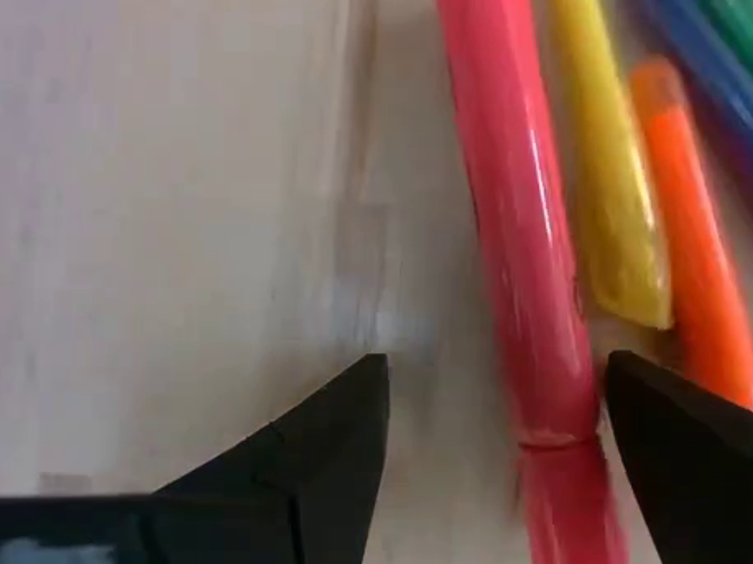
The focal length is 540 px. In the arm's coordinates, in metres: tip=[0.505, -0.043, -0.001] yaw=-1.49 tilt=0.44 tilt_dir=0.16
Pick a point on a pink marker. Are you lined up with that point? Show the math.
Pink marker: pixel (528, 311)
Where the gripper would land: (508, 380)
Offset right in the image ≈ 0.003 m
Offset up in the image ≈ 0.014 m
Image right, in the arm's axes = (cos(yaw), sin(yaw)) = (cos(-1.49), sin(-1.49)) = (0.081, -0.997)
Image up, in the arm's axes = (-sin(yaw), cos(yaw)) = (0.997, 0.081)
Move = offset right · image right + offset up · image up = 0.003 · (0.081, -0.997) + 0.014 · (0.997, 0.081) = (0.014, -0.002) m
Goal = tip + move = (0.505, -0.043) + (0.014, -0.002) = (0.519, -0.045) m
Length of the move = √(0.014² + (-0.002)²) = 0.014 m
Lined up (within 0.02 m)? 0.014 < 0.02, so yes
